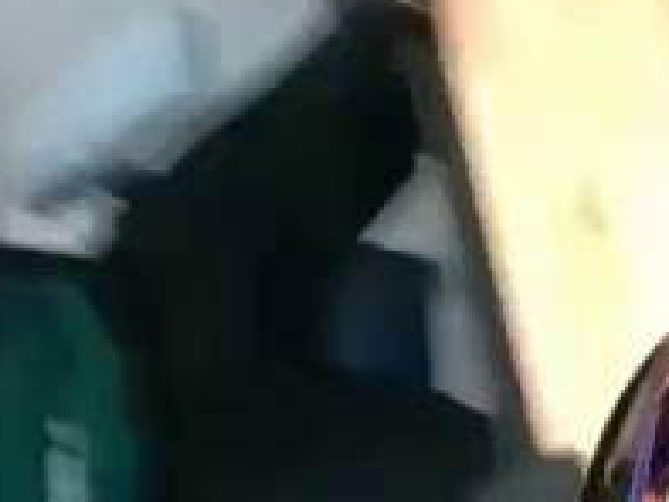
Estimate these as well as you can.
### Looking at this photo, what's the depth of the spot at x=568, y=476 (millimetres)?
Estimated at 438 mm.

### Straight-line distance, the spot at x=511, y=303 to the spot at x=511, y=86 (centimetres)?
Close to 9.6 cm.

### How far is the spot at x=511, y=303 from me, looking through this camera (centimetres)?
Roughly 47.6 cm from the viewpoint.

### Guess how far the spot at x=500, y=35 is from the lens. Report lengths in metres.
Roughly 0.500 m.

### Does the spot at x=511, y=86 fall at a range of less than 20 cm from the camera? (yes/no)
no

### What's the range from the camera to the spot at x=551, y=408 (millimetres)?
The depth is 453 mm.

